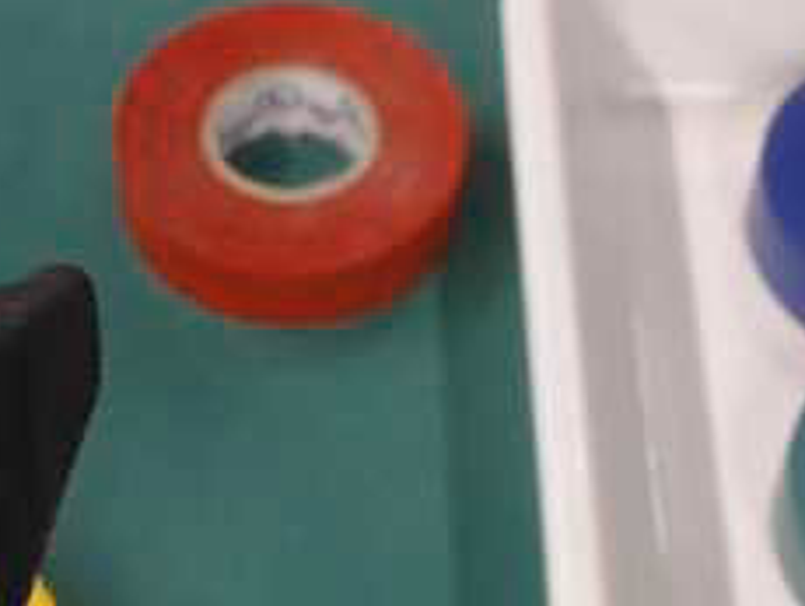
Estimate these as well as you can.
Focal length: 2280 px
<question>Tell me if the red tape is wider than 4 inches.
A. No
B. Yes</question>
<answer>A</answer>
